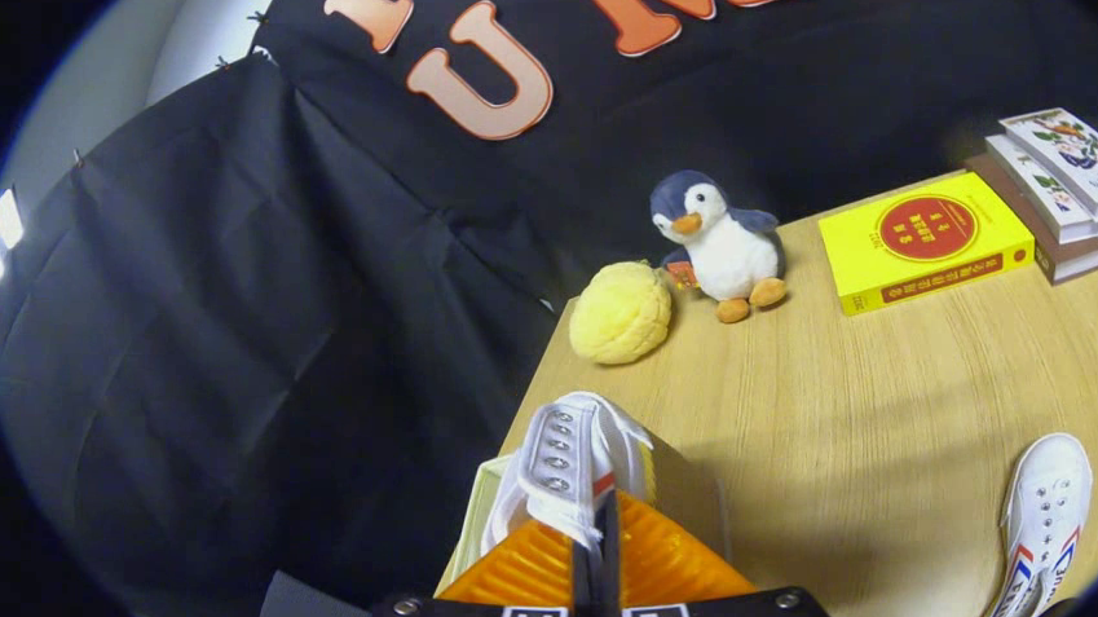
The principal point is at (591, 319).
What is the 3D position of the penguin toy relative to the camera, given as x, y, z in centimeters with axes x forward, y left, z up?

(52.1, -17.1, 12.4)

how far is the yellow plush from the camera along each axis (x forward, y left, z up)? give three numbers in centimeters.

(58.9, -4.0, 2.0)

With the camera at the origin and axes x forward, y left, z up, what are the coordinates of the yellow book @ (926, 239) in centimeters?

(38.4, -39.7, 10.9)

